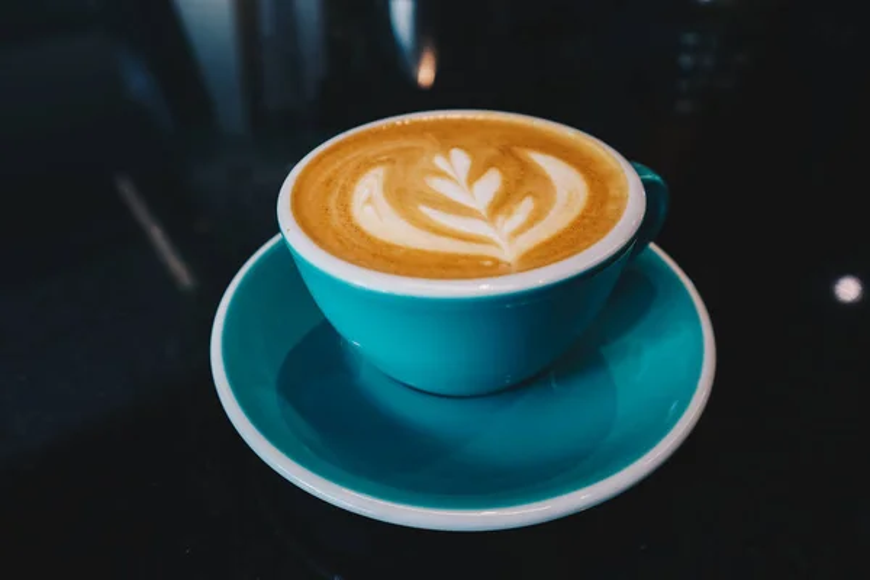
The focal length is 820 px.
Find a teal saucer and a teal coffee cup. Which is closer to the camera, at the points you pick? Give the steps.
Teal saucer: at (464, 437), depth ≈ 23.4 cm
Teal coffee cup: at (474, 308), depth ≈ 20.6 cm
Compare the depths: 20.6 < 23.4
Answer: teal coffee cup
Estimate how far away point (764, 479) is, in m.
0.223
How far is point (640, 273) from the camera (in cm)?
27.8
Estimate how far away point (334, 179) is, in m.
0.254
